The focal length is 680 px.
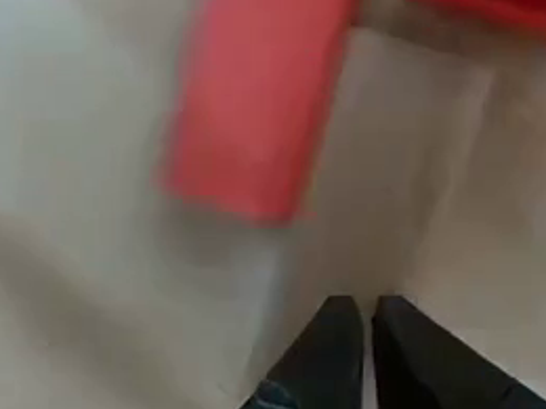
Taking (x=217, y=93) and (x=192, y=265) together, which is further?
(x=192, y=265)

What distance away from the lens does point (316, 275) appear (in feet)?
0.42

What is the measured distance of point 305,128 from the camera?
0.376 ft

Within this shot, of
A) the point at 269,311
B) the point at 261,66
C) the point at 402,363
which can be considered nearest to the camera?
the point at 402,363

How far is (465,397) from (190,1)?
0.288 ft

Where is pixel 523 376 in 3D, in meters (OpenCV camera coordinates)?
(0.048, 0.033, 0.126)

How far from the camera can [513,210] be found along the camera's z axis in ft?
0.40

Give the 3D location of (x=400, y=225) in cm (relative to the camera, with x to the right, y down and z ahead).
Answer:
(2.3, 0.4, 12.4)

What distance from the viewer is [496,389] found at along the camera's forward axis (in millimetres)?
72

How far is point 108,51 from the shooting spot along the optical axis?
13.1 cm

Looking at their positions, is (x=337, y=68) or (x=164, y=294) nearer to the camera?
(x=337, y=68)

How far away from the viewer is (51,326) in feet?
0.47

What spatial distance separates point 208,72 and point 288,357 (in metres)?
0.05

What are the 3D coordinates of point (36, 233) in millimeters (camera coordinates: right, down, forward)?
(-47, 6, 140)

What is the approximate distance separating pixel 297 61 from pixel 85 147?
4.9cm

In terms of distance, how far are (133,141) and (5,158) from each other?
0.03 meters

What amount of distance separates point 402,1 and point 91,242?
0.07 m

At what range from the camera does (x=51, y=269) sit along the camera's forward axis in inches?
5.54

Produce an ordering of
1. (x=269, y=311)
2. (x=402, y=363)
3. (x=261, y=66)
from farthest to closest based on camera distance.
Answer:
(x=269, y=311), (x=261, y=66), (x=402, y=363)

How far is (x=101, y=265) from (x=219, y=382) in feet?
0.11

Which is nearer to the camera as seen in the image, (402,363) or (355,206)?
(402,363)

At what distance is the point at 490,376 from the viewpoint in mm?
75

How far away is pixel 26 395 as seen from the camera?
5.78 inches
